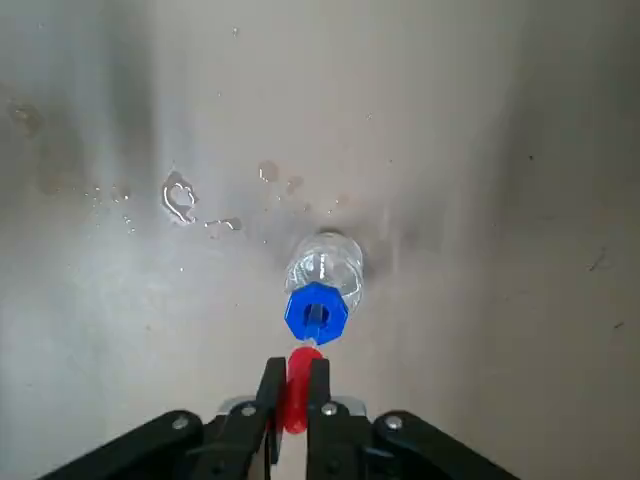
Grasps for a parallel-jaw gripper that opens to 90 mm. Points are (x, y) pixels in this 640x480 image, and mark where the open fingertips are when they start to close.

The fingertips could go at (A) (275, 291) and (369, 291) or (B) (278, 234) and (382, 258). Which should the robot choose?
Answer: A

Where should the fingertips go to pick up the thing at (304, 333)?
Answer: [[277, 277], [370, 305]]

